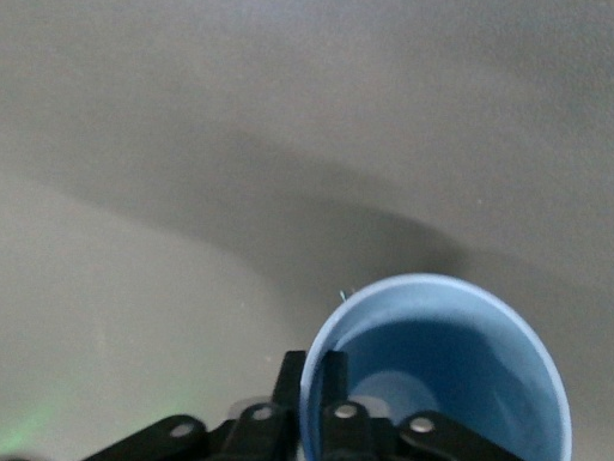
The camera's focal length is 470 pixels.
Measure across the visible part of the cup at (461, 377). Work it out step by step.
Actual size ≈ 8.3 cm
Edge pixels: (302, 376), (560, 378)
Size in the image = √((560 - 302)² + (378 - 376)²) = 258 px
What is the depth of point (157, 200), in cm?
21.0
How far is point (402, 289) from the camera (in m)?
0.162
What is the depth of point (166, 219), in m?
0.216
